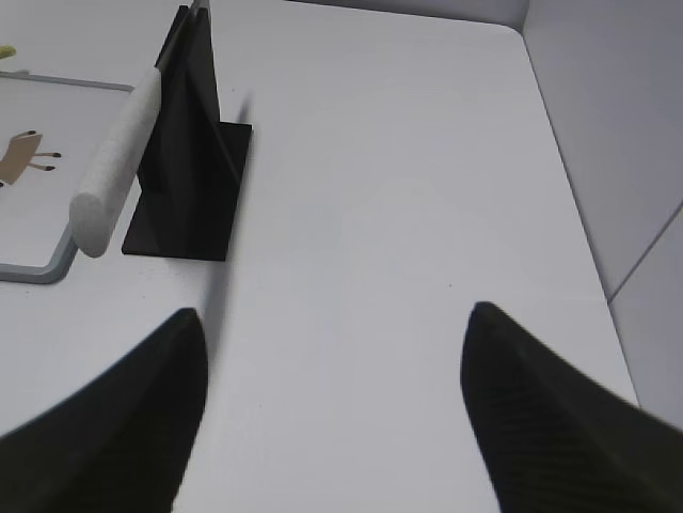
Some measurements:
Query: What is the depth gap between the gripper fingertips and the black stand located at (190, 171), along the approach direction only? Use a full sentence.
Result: Looking down the gripper's axis, the fingertips are behind the black stand located at (190, 171) by 11.0 inches.
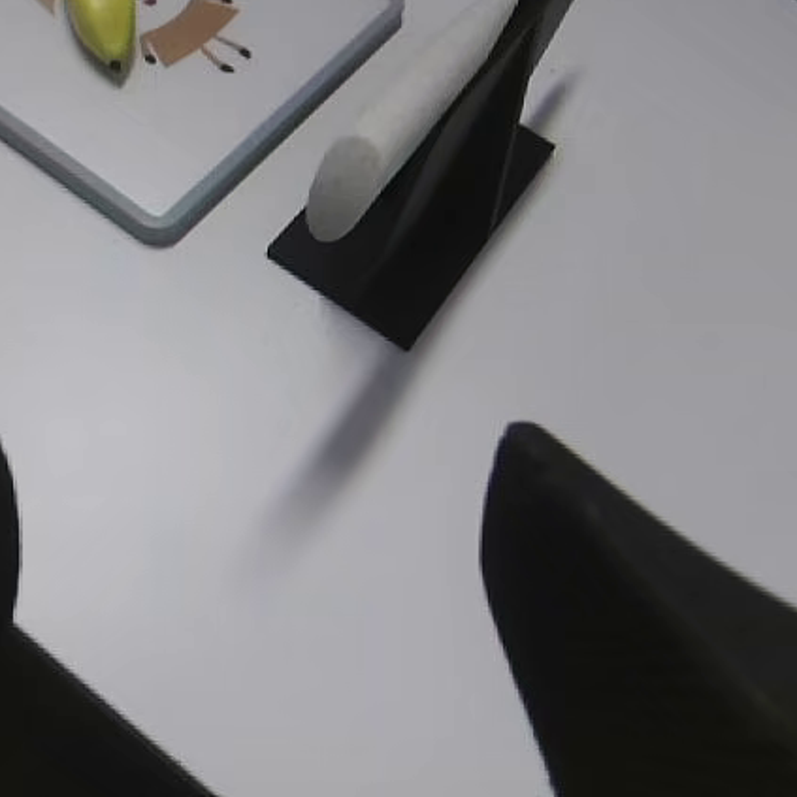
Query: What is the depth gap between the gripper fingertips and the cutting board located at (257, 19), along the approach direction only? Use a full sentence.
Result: Looking down the gripper's axis, the fingertips are behind the cutting board located at (257, 19) by 15.9 inches.
